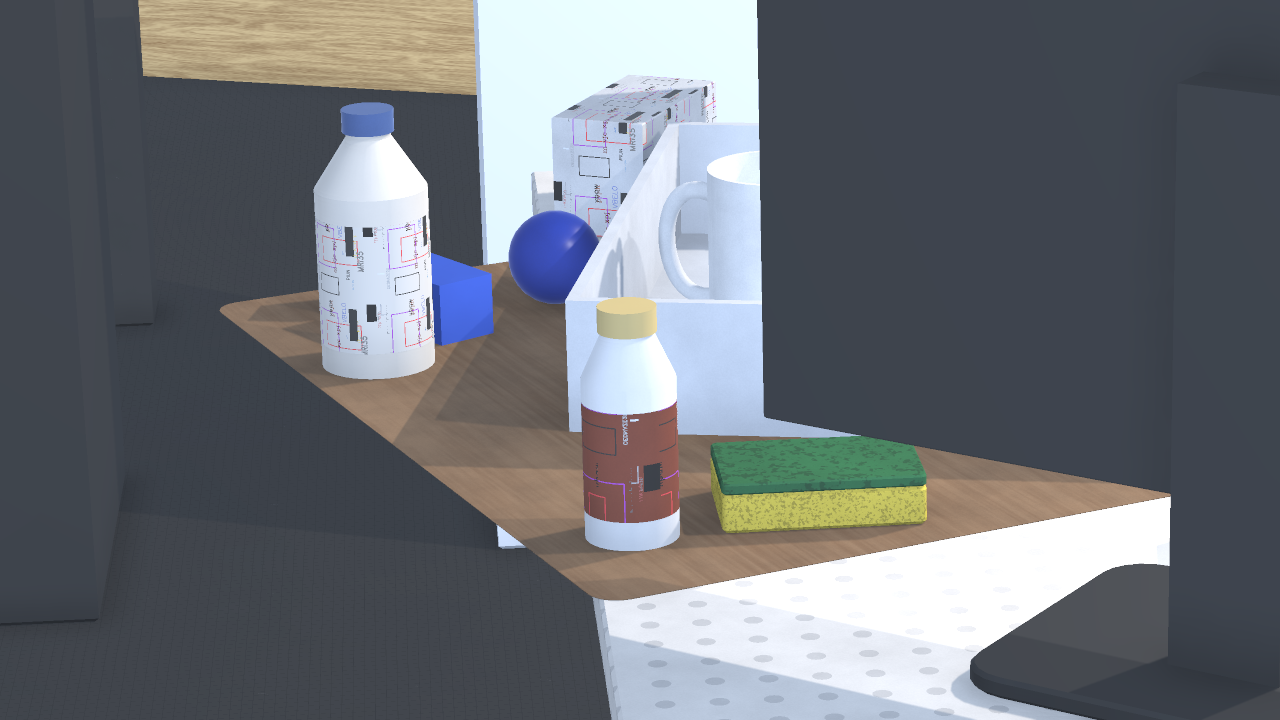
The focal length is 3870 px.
Out of the ball at pixel (550, 254) and the sponge at pixel (817, 484), which is closer in?
[A] the sponge
[B] the ball
-> [A]
Does the spot at pixel (267, 22) appear closer to the camera than the bottle at pixel (629, 432) in this picture?
[A] Yes
[B] No
-> [B]
Please compare the spot at pixel (751, 234) and the spot at pixel (445, 235) and say which is nearer to the camera.
[A] the spot at pixel (751, 234)
[B] the spot at pixel (445, 235)
-> [A]
need distance the sponge at pixel (817, 484) to the ball at pixel (550, 254)
[A] 1.78 metres
[B] 0.42 metres
[C] 0.86 metres
[D] 3.68 metres
-> [B]
